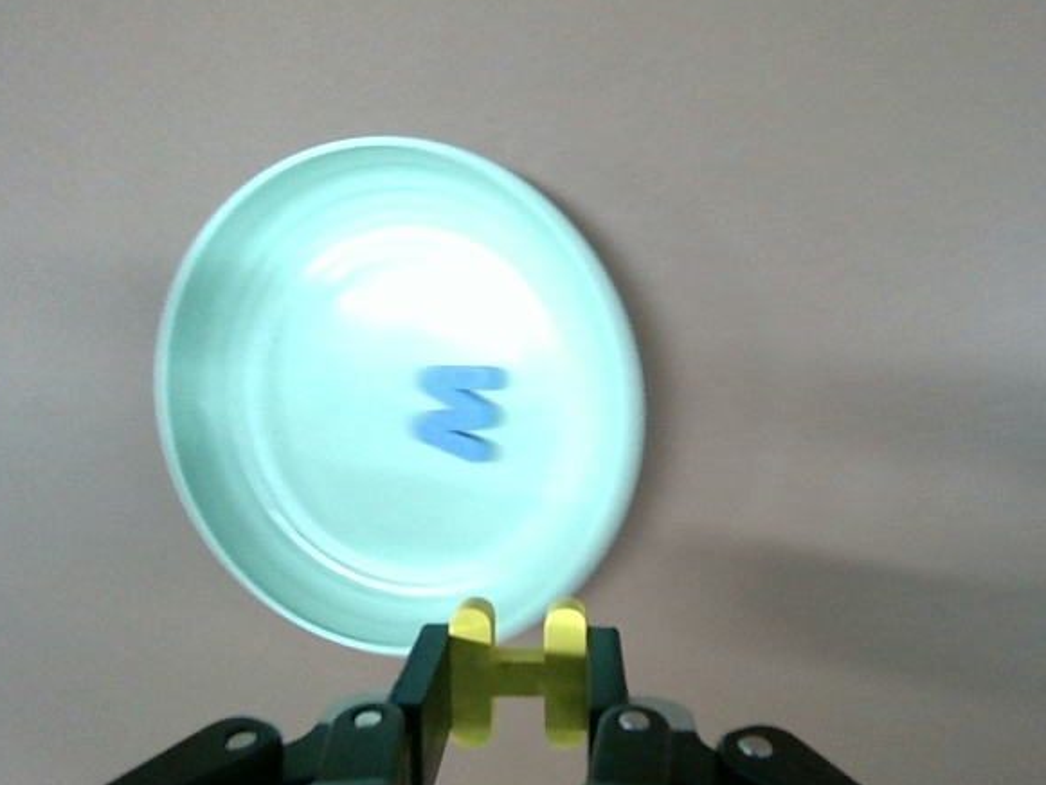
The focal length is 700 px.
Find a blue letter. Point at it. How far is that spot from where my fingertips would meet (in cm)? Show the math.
Where the fingertips would meet: at (518, 687), depth: about 16.4 cm
Blue letter: at (459, 411), depth: about 27.9 cm
Forward = object depth - fingertip depth = 27.9 - 16.4 = 11.5 cm
Right of the fingertips: about -3.0 cm
Down from the fingertips: about -6.7 cm
Distance = sqrt(forward^2 + right^2 + down^2) = sqrt(11.5^2 + (-3.0)^2 + (-6.7)^2) = 13.6 cm
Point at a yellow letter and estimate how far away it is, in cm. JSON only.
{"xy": [504, 676], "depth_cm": 14.6}
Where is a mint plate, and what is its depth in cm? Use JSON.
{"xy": [252, 544], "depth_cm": 30.1}
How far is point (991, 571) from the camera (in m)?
0.250
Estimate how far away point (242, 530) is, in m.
0.301
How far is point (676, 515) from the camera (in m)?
0.274
